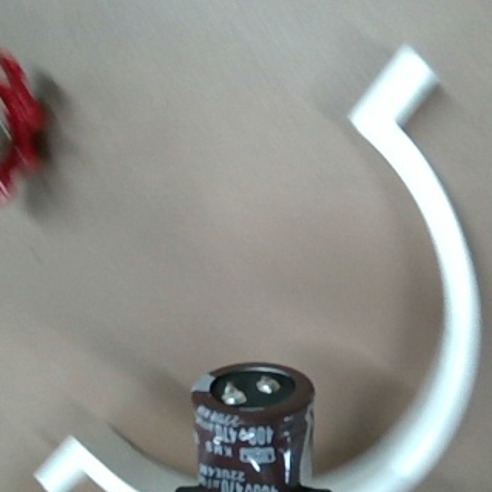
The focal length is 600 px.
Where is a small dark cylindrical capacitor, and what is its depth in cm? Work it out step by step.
Location: (255, 420)
Edge pixels: (201, 491), (299, 491)
Size in pixels = 299 - 201 = 98 px
True size ≈ 2.4 cm
Distance = focal length × true size / size in pixels = 600 × 2.4 / 98 = 14.7 cm
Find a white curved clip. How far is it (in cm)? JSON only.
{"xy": [378, 480], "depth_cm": 20.3}
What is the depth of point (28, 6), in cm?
20.6
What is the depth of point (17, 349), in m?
0.242
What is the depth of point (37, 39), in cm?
20.9
